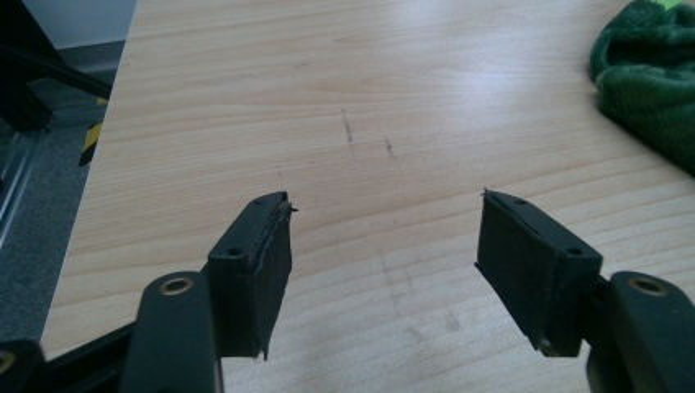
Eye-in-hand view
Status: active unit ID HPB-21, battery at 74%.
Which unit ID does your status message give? The status message gives the unit ID as HPB-21.
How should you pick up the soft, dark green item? Pinch a raised fold of the fabric between your fingers and lift it slowly.
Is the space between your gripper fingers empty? Yes, there is nothing between the gripper fingers.
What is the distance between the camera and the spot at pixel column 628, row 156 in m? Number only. 0.195
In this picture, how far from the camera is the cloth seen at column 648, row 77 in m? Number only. 0.193
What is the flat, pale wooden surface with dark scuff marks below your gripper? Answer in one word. Table
